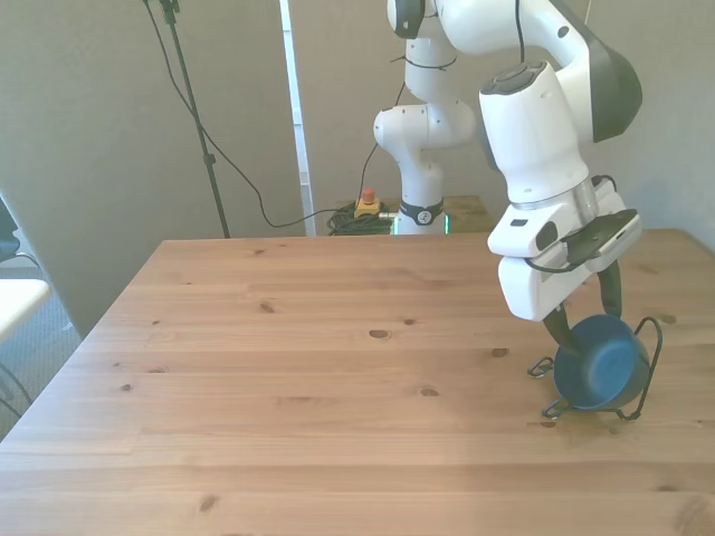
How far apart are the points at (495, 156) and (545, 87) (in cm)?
8.3
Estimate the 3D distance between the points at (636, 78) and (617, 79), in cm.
2.7
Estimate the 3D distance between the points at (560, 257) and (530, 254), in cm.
6.8
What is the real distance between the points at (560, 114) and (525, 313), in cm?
21.2
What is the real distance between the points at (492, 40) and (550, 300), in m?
0.390
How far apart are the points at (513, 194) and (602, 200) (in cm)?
12.0
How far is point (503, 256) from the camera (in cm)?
50.3
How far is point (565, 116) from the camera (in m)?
0.442
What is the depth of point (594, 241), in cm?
52.3
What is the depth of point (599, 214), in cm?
52.2
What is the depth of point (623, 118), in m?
0.492
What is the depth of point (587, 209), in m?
0.472
